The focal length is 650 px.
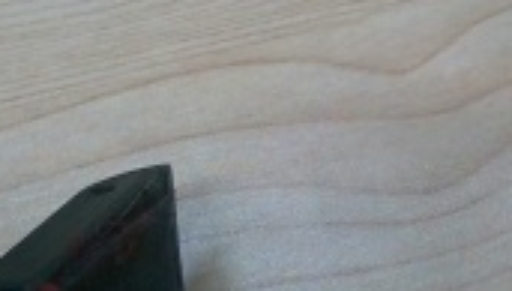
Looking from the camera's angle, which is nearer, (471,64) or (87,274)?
(87,274)

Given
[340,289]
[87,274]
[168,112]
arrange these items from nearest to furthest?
[87,274], [340,289], [168,112]

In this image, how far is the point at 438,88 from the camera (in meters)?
0.142

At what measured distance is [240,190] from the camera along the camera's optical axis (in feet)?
0.448

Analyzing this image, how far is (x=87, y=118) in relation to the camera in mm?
150

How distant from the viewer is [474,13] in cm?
15.0

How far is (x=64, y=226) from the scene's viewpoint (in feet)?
0.275

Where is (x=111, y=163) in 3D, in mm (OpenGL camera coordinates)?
(-29, -4, -144)

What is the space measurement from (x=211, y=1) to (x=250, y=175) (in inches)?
1.88

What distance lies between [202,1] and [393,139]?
58mm

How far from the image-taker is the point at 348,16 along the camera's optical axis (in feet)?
0.507

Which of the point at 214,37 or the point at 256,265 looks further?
the point at 214,37

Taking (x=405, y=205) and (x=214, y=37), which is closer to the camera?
(x=405, y=205)

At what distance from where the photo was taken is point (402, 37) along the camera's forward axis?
150 mm

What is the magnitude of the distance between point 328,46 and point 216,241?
0.171 feet

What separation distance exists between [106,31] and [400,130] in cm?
7.2

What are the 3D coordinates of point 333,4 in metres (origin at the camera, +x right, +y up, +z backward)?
(0.019, 0.033, -0.157)

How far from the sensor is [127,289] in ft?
0.278

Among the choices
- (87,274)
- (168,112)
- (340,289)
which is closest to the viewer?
(87,274)

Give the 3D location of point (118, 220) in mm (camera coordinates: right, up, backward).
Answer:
(-17, -9, -86)

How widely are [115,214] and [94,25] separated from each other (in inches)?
3.40

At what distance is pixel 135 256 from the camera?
87 millimetres

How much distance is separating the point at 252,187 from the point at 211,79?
0.094ft
